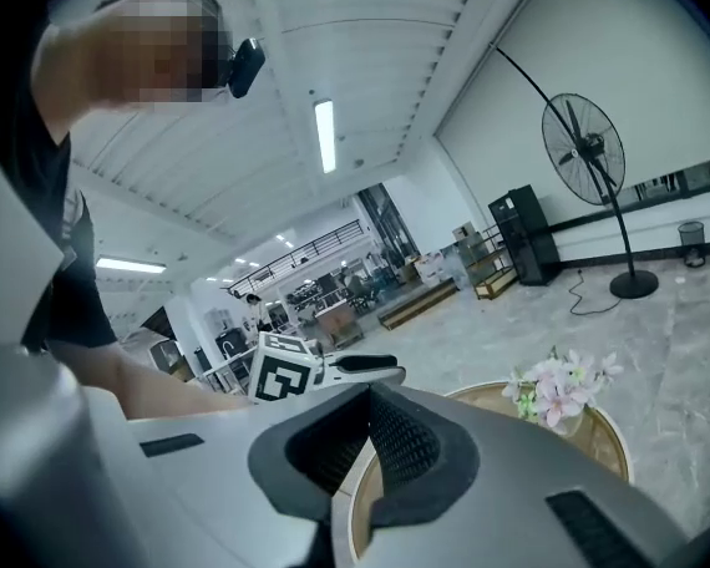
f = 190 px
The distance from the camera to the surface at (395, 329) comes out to 301cm.
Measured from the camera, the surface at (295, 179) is 298cm away.
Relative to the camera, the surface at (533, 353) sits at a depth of 89cm.
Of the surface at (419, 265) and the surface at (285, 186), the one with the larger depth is the surface at (419, 265).
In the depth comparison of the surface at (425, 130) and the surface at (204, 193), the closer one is the surface at (204, 193).
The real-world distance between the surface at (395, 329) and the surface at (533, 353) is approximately 220cm.
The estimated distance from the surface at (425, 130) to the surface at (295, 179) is 235cm.
